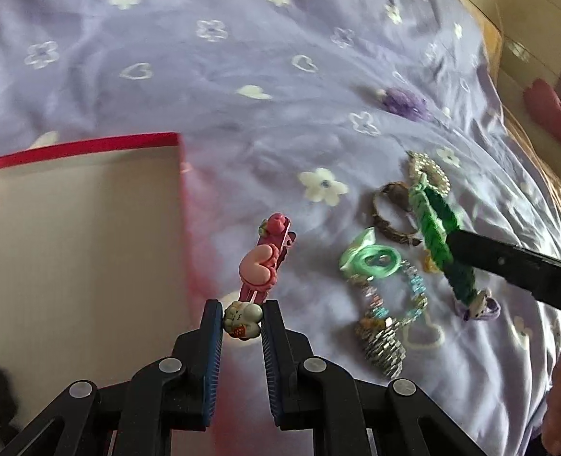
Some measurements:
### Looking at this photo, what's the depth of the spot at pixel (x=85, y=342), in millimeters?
Close to 144 millimeters.

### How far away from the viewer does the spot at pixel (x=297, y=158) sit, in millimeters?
Approximately 278 millimeters.

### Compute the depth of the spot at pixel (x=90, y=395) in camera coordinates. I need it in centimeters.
Close to 5.7 centimeters.

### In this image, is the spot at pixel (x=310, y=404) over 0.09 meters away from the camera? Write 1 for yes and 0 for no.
0

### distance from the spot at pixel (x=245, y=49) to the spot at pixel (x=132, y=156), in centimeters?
Roughly 25.6 centimeters in a straight line.

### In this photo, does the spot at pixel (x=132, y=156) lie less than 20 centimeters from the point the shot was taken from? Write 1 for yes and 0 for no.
0

